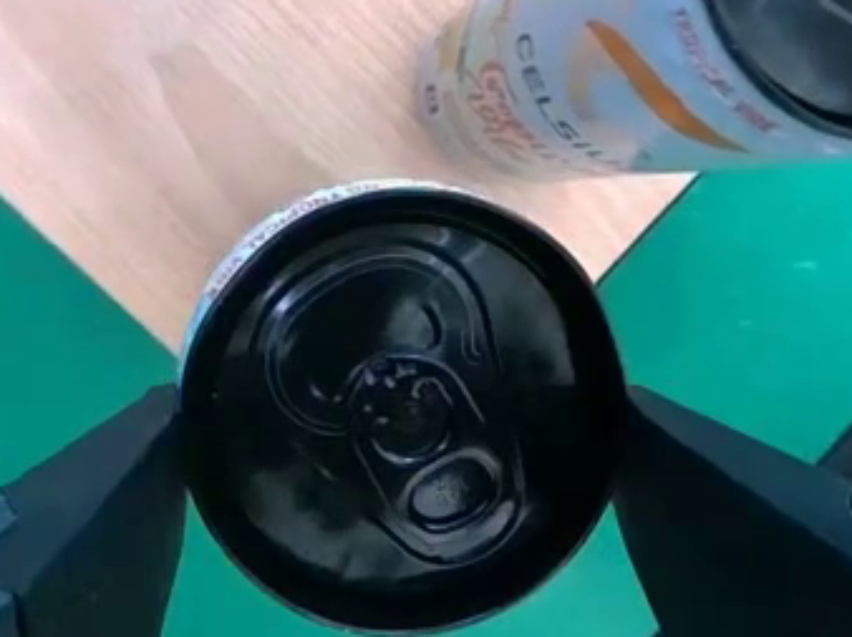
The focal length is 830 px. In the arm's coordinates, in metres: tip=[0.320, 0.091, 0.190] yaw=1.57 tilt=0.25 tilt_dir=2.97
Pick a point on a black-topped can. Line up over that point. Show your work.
Black-topped can: at (399, 406)
Where the gripper would land: (423, 437)
Gap right in the picture ≈ -0.004 m
Gap up in the picture ≈ 0.006 m
Picture right, in the arm's axes = (cos(yaw), sin(yaw)) = (cos(1.57), sin(1.57)) = (0.001, 1.000)
Picture up, in the arm's axes = (-sin(yaw), cos(yaw)) = (-1.000, 0.001)
Move = gap right · picture right + gap up · picture up = -0.004 · (0.001, 1.000) + 0.006 · (-1.000, 0.001) = (-0.006, -0.004) m
New position = tip + move = (0.320, 0.091) + (-0.006, -0.004) = (0.314, 0.087) m
Distance to move = √((-0.006)² + (-0.004)²) = 0.007 m
Lined up already (within 0.02 m)? 0.007 < 0.02, so yes
